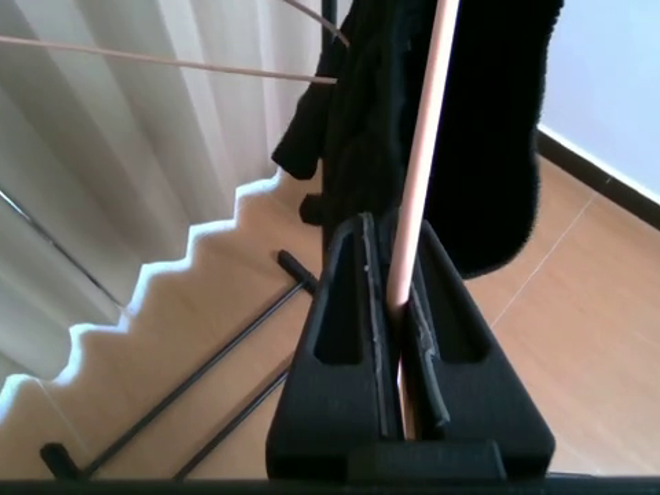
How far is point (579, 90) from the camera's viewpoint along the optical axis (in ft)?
4.625

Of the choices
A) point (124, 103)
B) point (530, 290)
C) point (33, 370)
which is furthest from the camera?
point (530, 290)

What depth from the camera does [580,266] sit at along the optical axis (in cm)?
141.8

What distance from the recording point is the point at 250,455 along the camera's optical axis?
1.130m

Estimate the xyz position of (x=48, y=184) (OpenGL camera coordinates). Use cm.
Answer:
(-56.2, 12.5, -91.5)

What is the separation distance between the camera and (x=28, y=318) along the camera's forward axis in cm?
109.6

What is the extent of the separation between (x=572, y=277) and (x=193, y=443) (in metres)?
1.221

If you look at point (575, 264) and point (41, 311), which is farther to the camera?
point (575, 264)

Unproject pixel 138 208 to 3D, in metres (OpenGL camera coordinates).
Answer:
(-0.478, 0.098, -1.139)

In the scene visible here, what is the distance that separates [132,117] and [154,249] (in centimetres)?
41.6

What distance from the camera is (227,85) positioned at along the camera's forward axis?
45.61 inches

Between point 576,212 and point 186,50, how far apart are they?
4.361ft

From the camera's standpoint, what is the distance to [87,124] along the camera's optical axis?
0.889 m

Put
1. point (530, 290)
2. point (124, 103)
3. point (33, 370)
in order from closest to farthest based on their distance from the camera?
point (124, 103) → point (33, 370) → point (530, 290)

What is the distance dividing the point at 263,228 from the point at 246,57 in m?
0.549

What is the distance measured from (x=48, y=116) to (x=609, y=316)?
1.528 m

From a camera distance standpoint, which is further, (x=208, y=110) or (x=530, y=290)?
(x=530, y=290)

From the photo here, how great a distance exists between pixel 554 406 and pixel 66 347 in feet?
4.422

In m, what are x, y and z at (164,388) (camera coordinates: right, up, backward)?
(-0.444, -0.380, -1.220)

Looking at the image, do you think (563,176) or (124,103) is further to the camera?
(563,176)

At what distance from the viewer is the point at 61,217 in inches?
38.08

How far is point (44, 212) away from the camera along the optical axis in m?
0.918

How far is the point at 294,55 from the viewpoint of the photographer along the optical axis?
1.242 m
